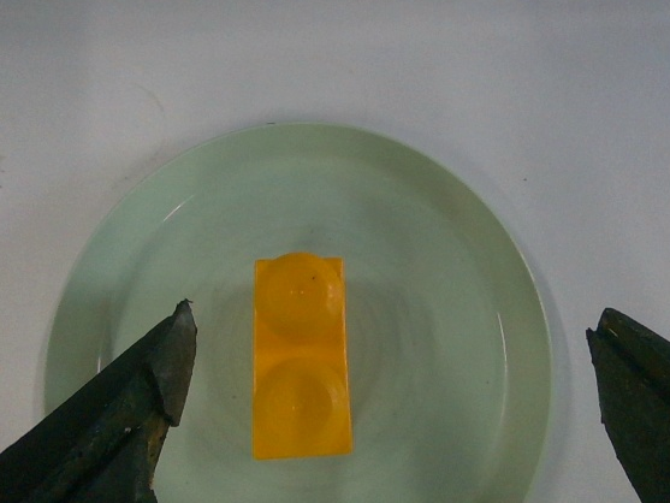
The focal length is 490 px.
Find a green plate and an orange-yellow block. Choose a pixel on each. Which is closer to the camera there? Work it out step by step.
Green plate: pixel (450, 353), depth ~ 18.8 cm
Orange-yellow block: pixel (301, 409), depth ~ 13.1 cm
Comparison: 13.1 < 18.8
Answer: orange-yellow block
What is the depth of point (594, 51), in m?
0.255
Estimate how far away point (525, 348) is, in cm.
18.2
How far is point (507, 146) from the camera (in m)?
0.230
